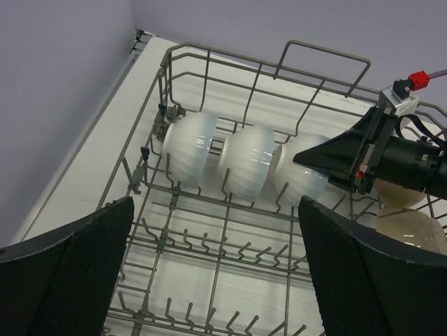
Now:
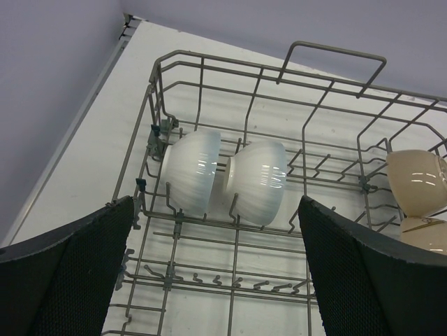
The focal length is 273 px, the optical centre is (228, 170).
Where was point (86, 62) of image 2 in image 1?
[97, 76]
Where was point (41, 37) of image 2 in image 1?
[59, 53]
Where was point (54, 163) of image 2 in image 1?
[63, 171]
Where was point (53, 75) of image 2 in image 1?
[67, 87]
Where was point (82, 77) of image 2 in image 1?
[93, 90]
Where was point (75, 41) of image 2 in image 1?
[88, 56]
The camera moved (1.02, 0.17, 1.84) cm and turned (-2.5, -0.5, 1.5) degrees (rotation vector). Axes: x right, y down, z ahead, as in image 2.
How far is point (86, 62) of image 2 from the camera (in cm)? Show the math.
Match in image 1: (97, 76)
Lens distortion: small
With the camera's turn undone = (97, 76) rotated by (2.5, 0.5, -1.5) degrees = (95, 66)
Disparity in x = 95 − 86 = 9 px, too small to triangulate
Estimated depth ≈ 52.3 cm
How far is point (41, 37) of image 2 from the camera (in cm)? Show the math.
Match in image 1: (59, 53)
Lens distortion: small
With the camera's turn undone = (59, 53) rotated by (2.5, 0.5, -1.5) degrees = (56, 44)
Disparity in x = 56 − 41 = 15 px
Pixels from centre = 56 − 228 = -172 px
Depth = (focal length × move right − pixels from centre × move ahead) / disparity = (273 × 1.02 − (-172) × 1.84) / 15 = (278.46 − (-316.48)) / 15 = 594.94 / 15 = 39.7 cm
